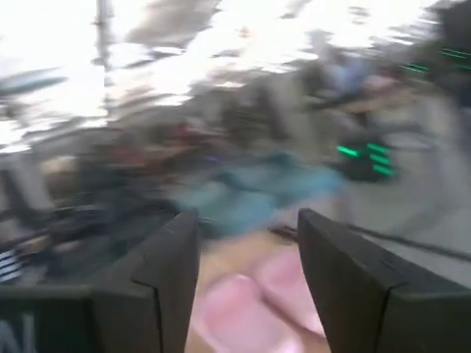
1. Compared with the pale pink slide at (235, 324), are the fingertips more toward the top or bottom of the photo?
Top.
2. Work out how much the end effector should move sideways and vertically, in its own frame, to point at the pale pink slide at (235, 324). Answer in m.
0.010 metres right, 0.308 metres down.
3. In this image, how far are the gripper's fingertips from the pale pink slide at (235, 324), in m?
0.405 metres.
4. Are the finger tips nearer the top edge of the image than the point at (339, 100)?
No.
